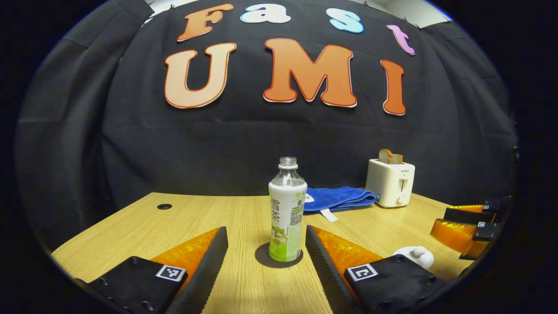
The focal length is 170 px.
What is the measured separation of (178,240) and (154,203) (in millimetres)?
274

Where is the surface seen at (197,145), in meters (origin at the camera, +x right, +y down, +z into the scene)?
(-0.286, -0.045, 0.546)

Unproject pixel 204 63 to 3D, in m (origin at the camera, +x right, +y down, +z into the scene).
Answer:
(-0.278, -0.415, 0.510)

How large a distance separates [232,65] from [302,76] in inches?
10.29

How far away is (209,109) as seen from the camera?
527 mm

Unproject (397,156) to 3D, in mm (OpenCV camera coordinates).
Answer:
(440, -2, 515)

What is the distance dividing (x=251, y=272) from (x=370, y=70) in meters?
0.863

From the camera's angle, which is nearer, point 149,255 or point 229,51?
point 149,255

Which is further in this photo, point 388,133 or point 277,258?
point 388,133

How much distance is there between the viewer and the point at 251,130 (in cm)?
56.0

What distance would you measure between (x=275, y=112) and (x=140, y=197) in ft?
2.334

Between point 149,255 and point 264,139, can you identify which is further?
point 264,139

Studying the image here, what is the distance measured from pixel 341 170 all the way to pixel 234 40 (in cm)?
74.4

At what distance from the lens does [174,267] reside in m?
0.066

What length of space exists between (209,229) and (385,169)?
572mm

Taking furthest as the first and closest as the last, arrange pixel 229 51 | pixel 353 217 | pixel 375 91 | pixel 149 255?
pixel 375 91, pixel 229 51, pixel 353 217, pixel 149 255

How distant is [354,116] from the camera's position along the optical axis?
0.597 metres

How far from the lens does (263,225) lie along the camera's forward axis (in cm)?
40.7

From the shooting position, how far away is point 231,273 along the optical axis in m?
0.214

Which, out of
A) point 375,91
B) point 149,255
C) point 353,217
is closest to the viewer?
point 149,255

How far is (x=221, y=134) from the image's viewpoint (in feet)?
1.800

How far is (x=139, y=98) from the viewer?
48.3 centimetres

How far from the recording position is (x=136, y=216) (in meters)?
0.344
